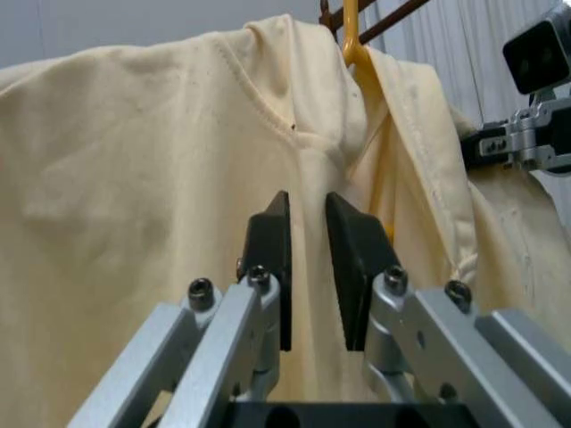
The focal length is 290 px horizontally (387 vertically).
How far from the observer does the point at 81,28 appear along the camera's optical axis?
1.934 feet

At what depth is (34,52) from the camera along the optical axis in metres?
0.539

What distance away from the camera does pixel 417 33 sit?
106.7 cm

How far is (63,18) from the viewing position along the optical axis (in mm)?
574

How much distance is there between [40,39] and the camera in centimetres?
54.7

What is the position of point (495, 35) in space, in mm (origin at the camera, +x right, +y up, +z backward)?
(702, 445, -940)

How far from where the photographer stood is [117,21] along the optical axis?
2.069 ft

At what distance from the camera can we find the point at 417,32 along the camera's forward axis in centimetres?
106.7

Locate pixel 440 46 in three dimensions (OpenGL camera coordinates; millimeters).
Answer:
(559, 447, -1012)

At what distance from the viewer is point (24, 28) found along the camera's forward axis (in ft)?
1.759

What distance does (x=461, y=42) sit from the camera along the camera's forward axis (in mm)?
969

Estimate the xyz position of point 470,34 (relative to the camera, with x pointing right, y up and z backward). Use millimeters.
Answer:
(637, 460, -967)

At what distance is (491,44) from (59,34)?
1.195 meters
